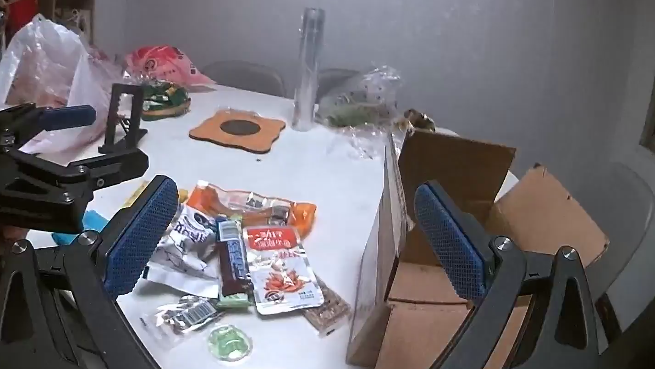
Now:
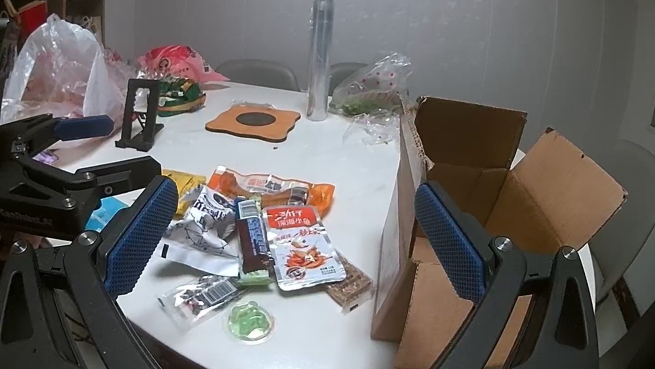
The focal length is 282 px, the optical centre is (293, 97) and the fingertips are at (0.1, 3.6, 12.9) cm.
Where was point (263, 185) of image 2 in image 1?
[244, 202]
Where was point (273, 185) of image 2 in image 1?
[255, 203]
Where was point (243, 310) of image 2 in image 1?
[222, 332]
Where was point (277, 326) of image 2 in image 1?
[255, 348]
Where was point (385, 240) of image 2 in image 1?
[364, 264]
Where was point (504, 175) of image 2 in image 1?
[488, 207]
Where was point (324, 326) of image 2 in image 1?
[301, 350]
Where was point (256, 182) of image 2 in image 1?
[238, 199]
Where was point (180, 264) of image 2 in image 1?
[161, 284]
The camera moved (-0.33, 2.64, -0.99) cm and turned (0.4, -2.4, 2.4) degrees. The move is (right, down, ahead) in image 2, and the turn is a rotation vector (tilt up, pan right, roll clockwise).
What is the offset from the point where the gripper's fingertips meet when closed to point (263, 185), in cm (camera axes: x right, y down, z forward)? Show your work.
In image 1: (244, 202)
Lens distortion: too large to triangulate
Depth ≈ 36.2 cm
Right of the camera ≈ -4.0 cm
Down from the camera ≈ 11.7 cm
From the fingertips = (right, down, depth) − fingertips = (-4.0, 11.7, 36.2) − (0.1, 3.6, 12.9) = (-4.1, 8.1, 23.3) cm
Between the fingers? no
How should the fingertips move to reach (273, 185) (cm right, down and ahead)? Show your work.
In image 1: (255, 203)
Lens distortion: too large to triangulate
Depth ≈ 36.4 cm
Right of the camera ≈ -2.6 cm
Down from the camera ≈ 11.7 cm
From the fingertips = (right, down, depth) − fingertips = (-2.6, 11.7, 36.4) − (0.1, 3.6, 12.9) = (-2.7, 8.1, 23.5) cm
Between the fingers? no
